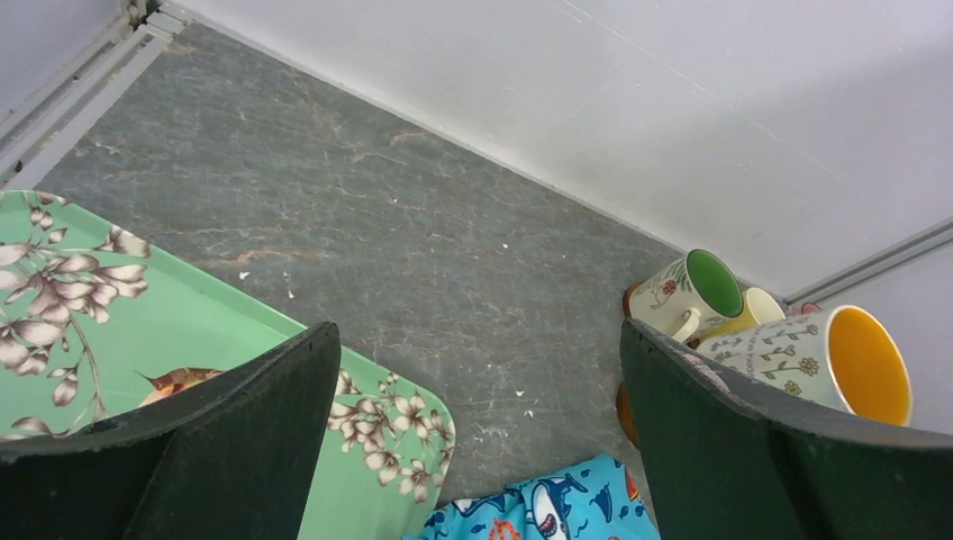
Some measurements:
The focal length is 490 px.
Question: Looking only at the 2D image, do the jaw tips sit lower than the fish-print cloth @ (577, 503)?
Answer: no

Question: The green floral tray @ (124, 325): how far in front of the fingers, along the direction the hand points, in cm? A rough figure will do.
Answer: 14

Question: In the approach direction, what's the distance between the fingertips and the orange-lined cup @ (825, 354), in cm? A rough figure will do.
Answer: 7

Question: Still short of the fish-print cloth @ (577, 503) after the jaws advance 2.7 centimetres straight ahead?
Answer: yes

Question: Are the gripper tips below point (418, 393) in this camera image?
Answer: no

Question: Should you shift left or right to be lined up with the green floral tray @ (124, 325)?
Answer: left

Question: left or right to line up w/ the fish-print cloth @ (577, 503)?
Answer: right

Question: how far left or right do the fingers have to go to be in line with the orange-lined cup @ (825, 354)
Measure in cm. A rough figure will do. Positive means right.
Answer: 21

